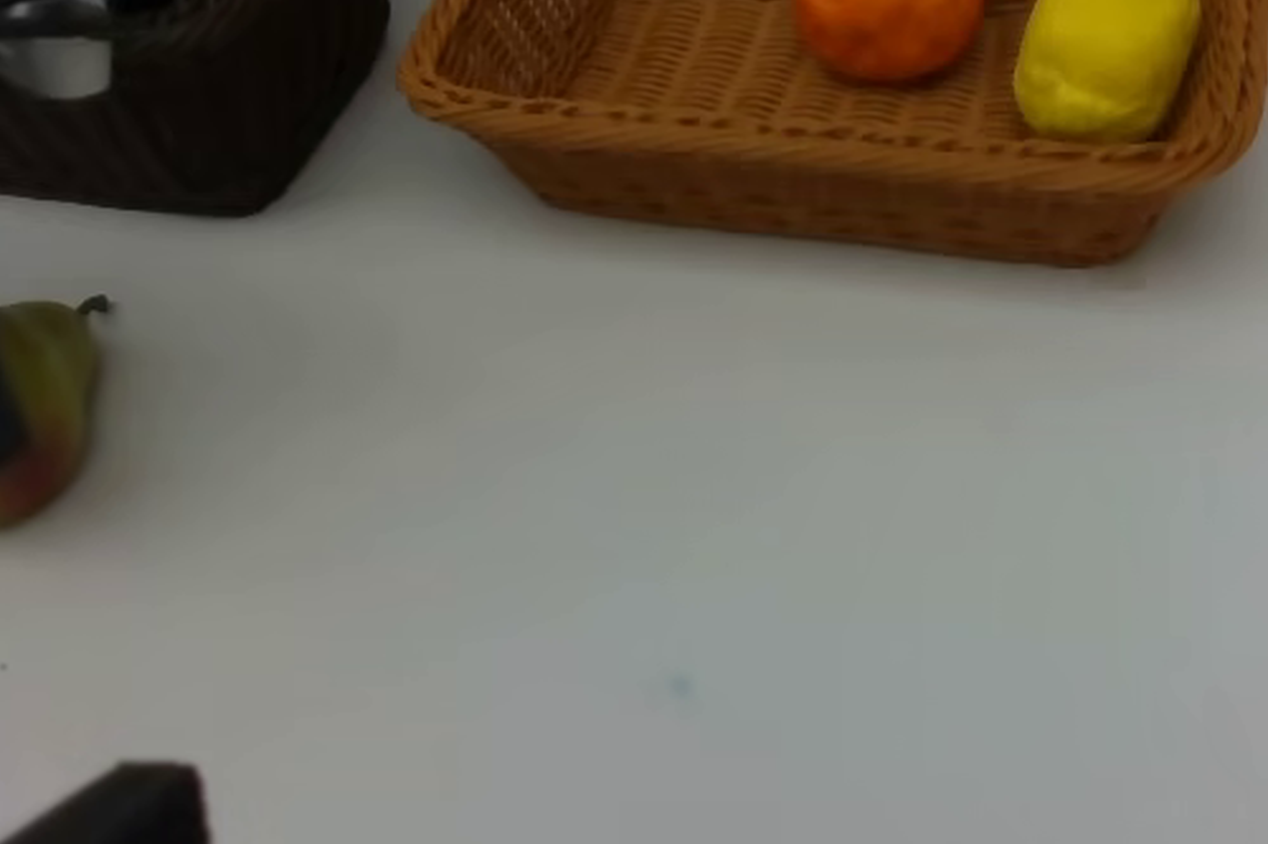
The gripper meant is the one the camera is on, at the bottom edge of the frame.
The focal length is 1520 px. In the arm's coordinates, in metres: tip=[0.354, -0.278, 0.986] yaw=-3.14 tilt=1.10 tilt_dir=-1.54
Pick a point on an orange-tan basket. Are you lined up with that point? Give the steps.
Orange-tan basket: at (833, 196)
Spot straight below the gripper: below the image
Gap right in the image ≈ 0.003 m
Gap up in the image ≈ 0.358 m
Image right, in the arm's axes = (cos(yaw), sin(yaw)) = (cos(-3.14), sin(-3.14)) = (-1.000, -0.002)
Image up, in the arm's axes = (-sin(yaw), cos(yaw)) = (0.002, -1.000)
Move = gap right * image right + gap up * image up = 0.003 * (-1.000, -0.002) + 0.358 * (0.002, -1.000) = (-0.002, -0.358) m
New position = tip + move = (0.354, -0.278) + (-0.002, -0.358) = (0.352, -0.636) m
Length of the move = sqrt((-0.002)^2 + (-0.358)^2) = 0.358 m
Lined up (within 0.02 m)? 0.358 >= 0.02, so no
